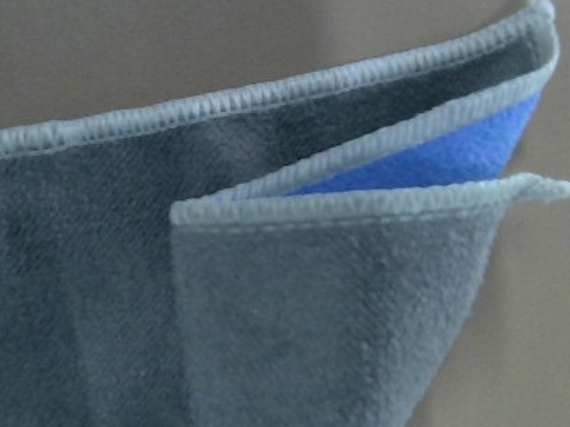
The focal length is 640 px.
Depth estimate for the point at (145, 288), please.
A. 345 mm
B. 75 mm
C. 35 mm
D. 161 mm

D

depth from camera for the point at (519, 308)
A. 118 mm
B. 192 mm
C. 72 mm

B

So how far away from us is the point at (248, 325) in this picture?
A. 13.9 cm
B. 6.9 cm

A

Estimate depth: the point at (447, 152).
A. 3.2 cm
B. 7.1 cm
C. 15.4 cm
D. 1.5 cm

C

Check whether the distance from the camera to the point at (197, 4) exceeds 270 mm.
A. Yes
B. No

B

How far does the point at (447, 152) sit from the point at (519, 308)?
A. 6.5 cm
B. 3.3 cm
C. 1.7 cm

A

